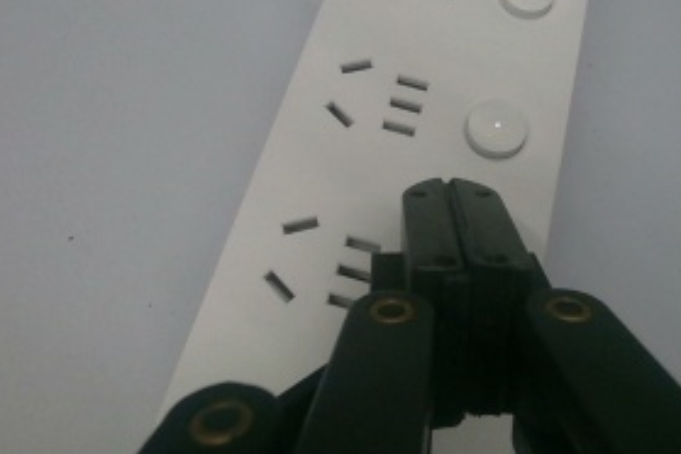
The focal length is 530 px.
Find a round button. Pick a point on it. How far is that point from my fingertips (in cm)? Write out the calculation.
Where the fingertips would meet: pixel (428, 230), depth ≈ 11.2 cm
Round button: pixel (496, 125), depth ≈ 12.1 cm
Ahead = object depth - fingertip depth = 12.1 - 11.2 = 0.9 cm
Right of the fingertips ≈ 1.6 cm
Down from the fingertips ≈ -2.3 cm
Distance = √(ahead² + right² + down²) = √(0.9² + 1.6² + (-2.3)²) = 2.9 cm
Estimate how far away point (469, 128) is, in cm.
12.1
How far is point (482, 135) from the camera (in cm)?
12.0
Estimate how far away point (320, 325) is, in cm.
10.3
